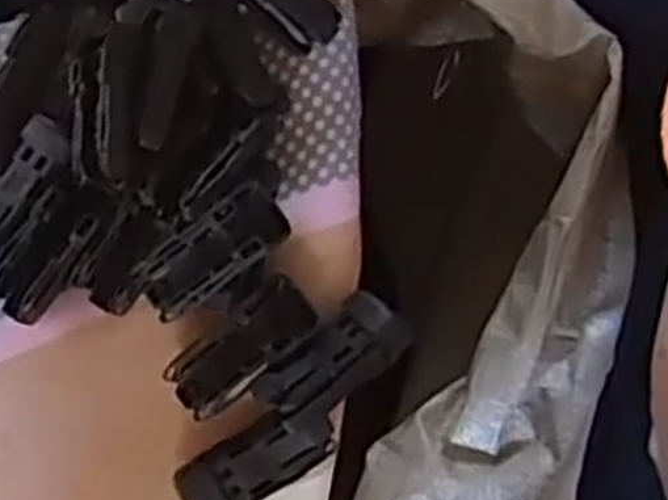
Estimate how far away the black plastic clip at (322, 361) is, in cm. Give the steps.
Edges: (279, 412), (393, 311)
Real size ≈ 4.5 cm
Size in the image = sqrt((393 - 279)^2 + (412 - 311)^2) = 152 px
Focal length ≈ 1030 px
Depth = focal length * real size / size in the image = 1030 * 4.5 / 152 = 30.5 cm
